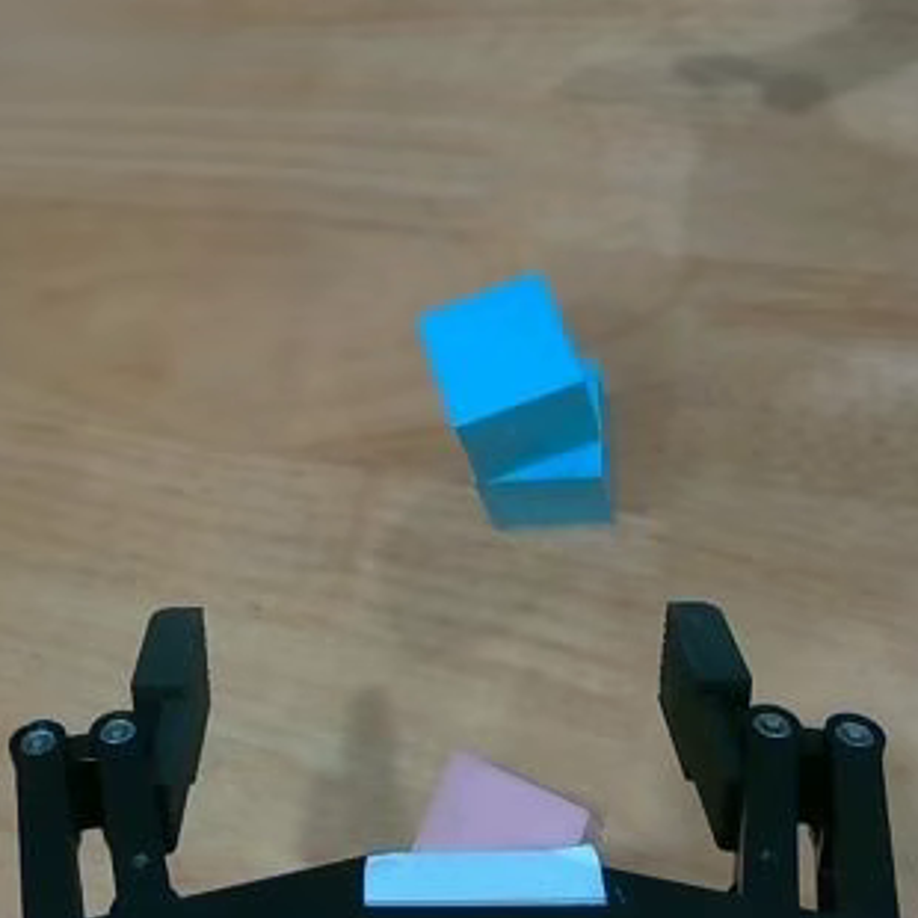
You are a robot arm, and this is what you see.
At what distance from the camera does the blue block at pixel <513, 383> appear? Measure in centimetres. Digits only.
24.9
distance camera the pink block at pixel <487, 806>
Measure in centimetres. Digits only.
23.6
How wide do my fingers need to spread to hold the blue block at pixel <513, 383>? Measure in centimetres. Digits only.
3.0
